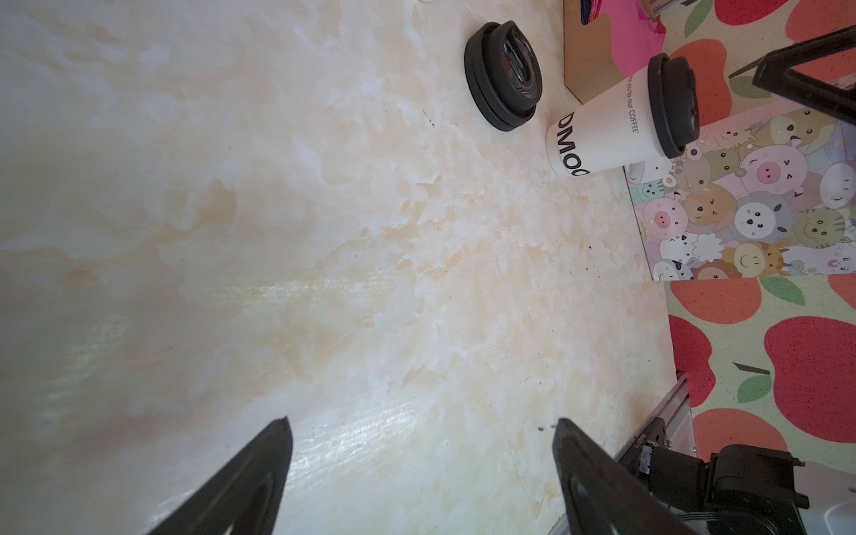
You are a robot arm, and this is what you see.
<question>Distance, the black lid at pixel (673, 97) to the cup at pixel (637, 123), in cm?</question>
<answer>Roughly 2.8 cm</answer>
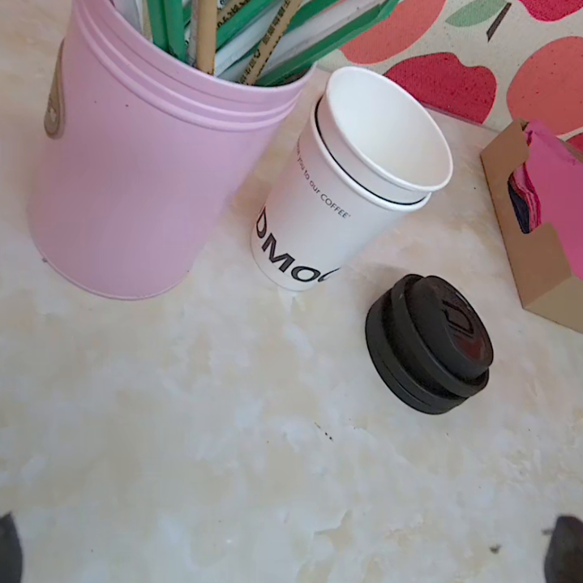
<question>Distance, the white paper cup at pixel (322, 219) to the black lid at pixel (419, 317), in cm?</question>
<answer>Roughly 10.5 cm</answer>
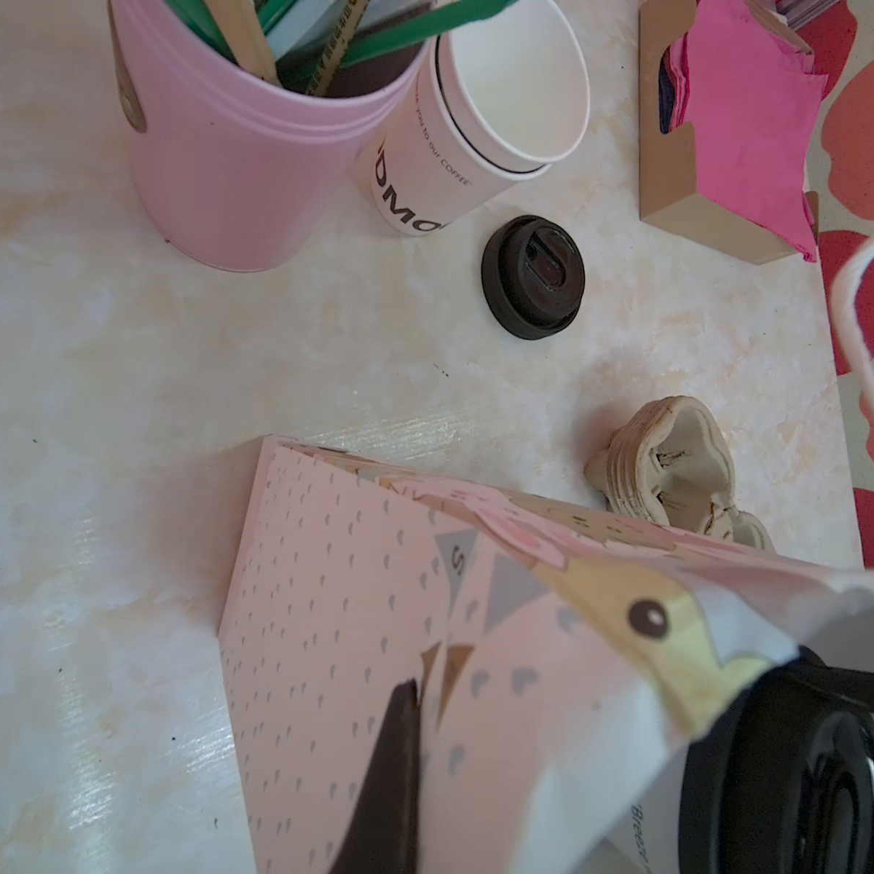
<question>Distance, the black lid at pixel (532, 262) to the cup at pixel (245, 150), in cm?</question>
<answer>Roughly 24.0 cm</answer>
